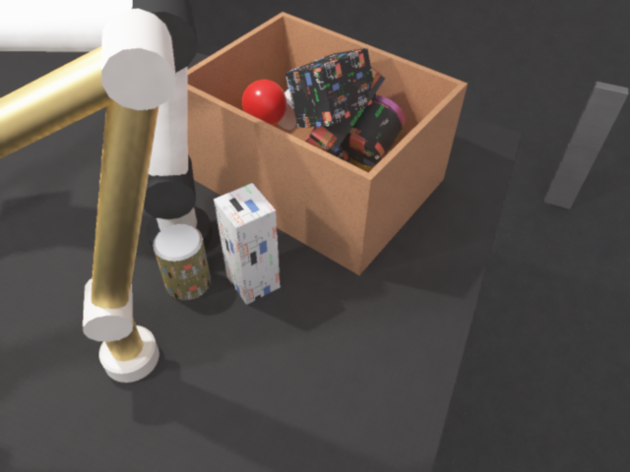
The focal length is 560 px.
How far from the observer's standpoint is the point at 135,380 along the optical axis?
0.814 metres

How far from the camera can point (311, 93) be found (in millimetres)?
871

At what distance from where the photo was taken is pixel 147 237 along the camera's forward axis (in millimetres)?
1003

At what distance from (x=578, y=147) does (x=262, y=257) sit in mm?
1731

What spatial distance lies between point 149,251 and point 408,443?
0.535 meters

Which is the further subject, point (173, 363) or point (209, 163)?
point (209, 163)

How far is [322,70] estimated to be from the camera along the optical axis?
0.845 meters

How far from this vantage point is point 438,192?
1090 mm

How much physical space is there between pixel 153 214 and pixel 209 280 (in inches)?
5.48

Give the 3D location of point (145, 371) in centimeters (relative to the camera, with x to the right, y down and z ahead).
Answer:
(-24.5, 19.6, 81.3)

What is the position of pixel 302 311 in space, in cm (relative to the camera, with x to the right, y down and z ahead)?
(-2.0, 12.1, 90.4)

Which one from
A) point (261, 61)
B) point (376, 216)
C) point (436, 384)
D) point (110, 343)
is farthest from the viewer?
point (261, 61)

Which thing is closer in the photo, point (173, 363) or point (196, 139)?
point (173, 363)

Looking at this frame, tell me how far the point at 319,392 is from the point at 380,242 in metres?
0.284

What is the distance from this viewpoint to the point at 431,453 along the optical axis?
75.6 centimetres

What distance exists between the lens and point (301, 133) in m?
1.199

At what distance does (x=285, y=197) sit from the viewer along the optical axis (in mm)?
944
